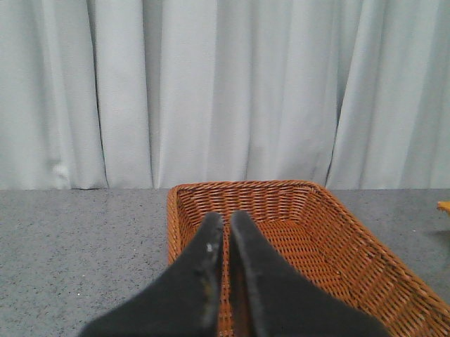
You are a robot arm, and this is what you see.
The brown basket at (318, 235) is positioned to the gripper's right.
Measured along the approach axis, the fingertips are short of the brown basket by three hundred twenty-two millimetres.
